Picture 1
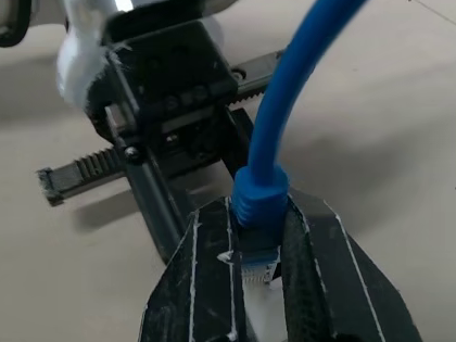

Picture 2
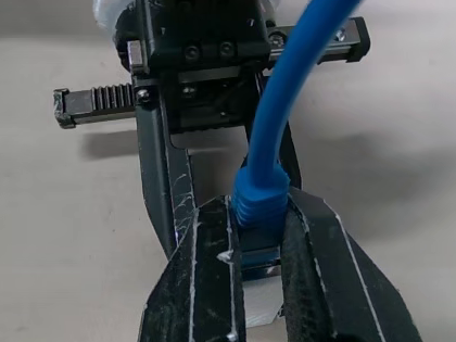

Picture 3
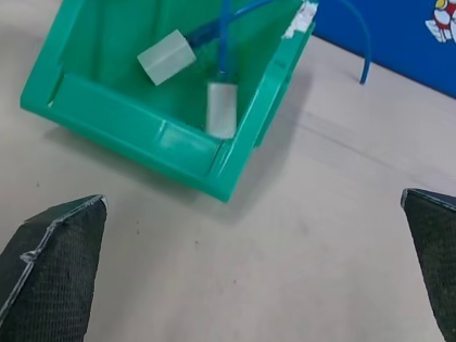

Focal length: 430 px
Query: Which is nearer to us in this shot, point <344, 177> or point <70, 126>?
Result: point <70, 126>
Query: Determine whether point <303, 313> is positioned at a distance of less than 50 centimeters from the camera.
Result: yes
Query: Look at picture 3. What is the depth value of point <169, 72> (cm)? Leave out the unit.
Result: 26
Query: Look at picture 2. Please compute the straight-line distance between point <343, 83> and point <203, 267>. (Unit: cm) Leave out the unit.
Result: 14
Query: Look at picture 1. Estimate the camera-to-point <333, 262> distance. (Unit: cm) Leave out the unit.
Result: 7
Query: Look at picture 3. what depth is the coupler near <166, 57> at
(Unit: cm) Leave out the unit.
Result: 26
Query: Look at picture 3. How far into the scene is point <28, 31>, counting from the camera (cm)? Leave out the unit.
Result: 29
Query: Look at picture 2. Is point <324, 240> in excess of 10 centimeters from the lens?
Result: no
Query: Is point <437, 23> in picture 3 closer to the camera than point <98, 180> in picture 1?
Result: no
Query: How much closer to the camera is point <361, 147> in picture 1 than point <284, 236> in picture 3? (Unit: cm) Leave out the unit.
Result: 3
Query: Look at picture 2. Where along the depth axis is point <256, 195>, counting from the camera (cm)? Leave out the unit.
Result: 8
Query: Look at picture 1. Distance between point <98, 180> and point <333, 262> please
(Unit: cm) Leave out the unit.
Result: 11
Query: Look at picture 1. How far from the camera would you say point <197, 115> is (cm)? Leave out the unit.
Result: 14
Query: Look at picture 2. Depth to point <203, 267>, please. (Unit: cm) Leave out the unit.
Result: 7
